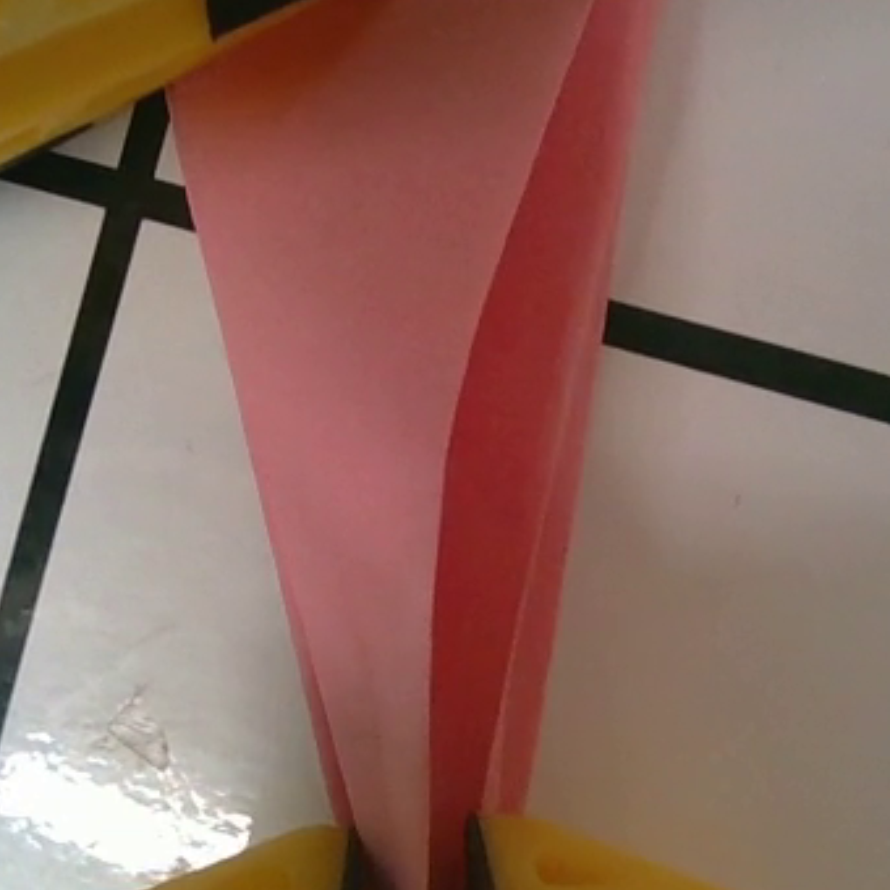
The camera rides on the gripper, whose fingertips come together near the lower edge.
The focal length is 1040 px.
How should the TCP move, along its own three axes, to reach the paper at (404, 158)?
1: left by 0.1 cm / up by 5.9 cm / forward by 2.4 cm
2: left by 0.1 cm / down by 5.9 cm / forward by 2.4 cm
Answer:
1
